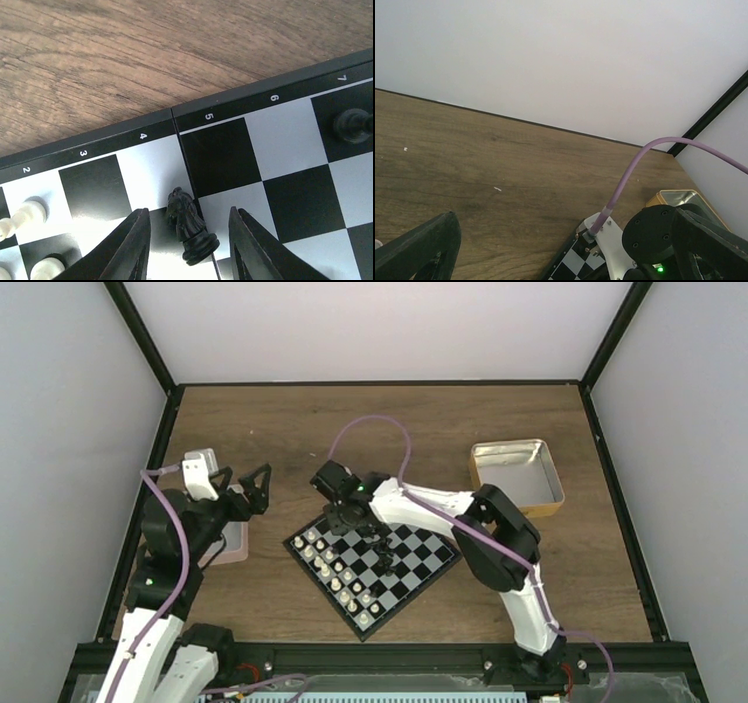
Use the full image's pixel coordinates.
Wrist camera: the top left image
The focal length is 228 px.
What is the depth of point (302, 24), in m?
0.12
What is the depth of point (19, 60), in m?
0.13
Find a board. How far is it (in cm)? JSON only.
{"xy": [221, 154], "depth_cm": 10.9}
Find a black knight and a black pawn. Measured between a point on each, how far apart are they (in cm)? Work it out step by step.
Black knight: pixel (189, 224), depth ≈ 10.1 cm
Black pawn: pixel (350, 125), depth ≈ 10.0 cm
Gap across the image ≈ 8.3 cm
Depth gap = 10.1 − 10.0 = 0.1 cm
Total distance = √(gap across the image² + depth gap²) = √(8.3² + 0.1²) = 8.3 cm
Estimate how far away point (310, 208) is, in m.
0.11
